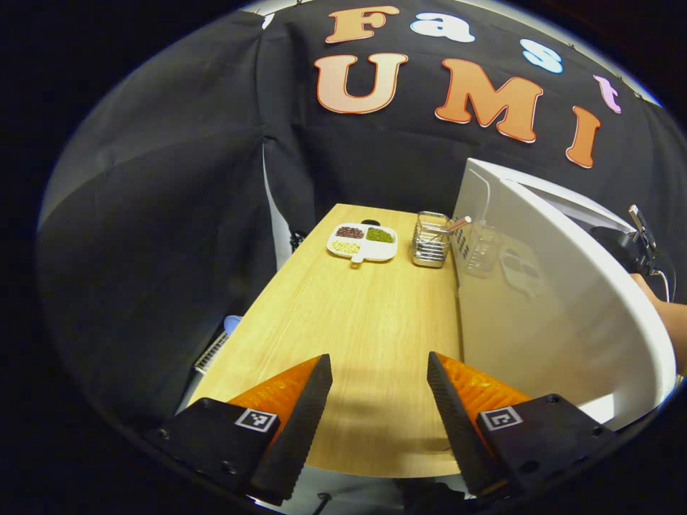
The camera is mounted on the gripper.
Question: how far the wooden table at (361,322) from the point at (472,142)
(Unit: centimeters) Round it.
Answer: The distance is about 70 cm.

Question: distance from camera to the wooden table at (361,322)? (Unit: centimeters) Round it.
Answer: Roughly 36 cm from the viewpoint.

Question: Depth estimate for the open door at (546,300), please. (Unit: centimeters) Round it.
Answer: Maybe 13 cm.

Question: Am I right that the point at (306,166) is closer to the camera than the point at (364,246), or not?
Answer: Nope

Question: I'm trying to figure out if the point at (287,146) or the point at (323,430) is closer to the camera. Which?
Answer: Pretty sure it's the point at (323,430).

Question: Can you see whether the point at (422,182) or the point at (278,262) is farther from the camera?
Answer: The point at (278,262) is the farther one.

